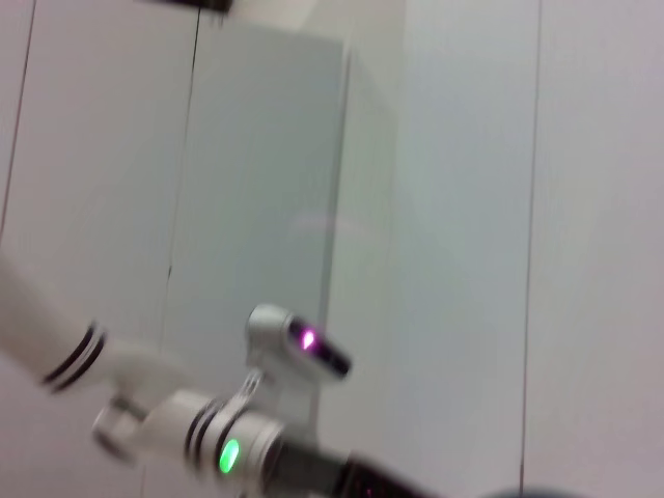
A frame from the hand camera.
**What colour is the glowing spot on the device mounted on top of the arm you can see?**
The glowing spot is pinkish purple.

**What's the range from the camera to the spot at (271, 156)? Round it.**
47 in.

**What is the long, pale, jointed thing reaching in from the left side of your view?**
It is a robot arm.

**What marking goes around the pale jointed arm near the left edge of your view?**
It has dark stripes around it.

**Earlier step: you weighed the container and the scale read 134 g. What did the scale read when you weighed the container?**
134 g

